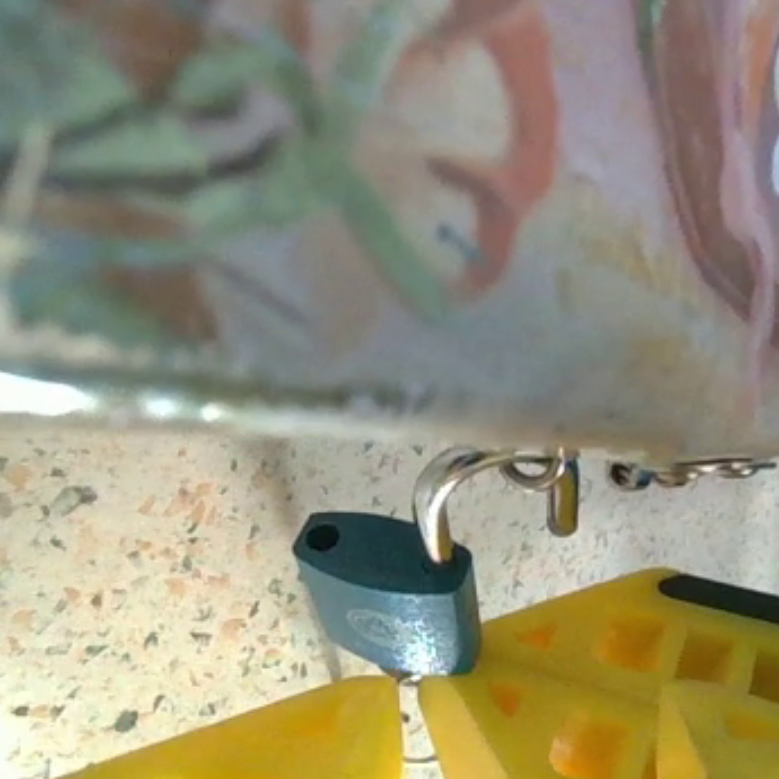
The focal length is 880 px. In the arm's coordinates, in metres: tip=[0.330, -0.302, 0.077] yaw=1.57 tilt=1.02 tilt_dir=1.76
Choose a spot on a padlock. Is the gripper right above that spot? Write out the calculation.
Padlock: at (384, 606)
Spot straight below the gripper: (148, 564)
Error right in the image ≈ 0.013 m
Error up in the image ≈ -0.002 m
Image right, in the arm's axes = (cos(yaw), sin(yaw)) = (cos(1.57), sin(1.57)) = (0.001, 1.000)
Image up, in the arm's axes = (-sin(yaw), cos(yaw)) = (-1.000, 0.001)
Move = error right × image right + error up × image up = 0.013 × (0.001, 1.000) + (-0.002) × (-1.000, 0.001) = (0.002, 0.013) m
Target = tip + move = (0.330, -0.302) + (0.002, 0.013) = (0.332, -0.289) m
Length of the move = √(0.002² + 0.013²) = 0.013 m
Lined up (within 0.02 m)? 0.013 < 0.02, so yes
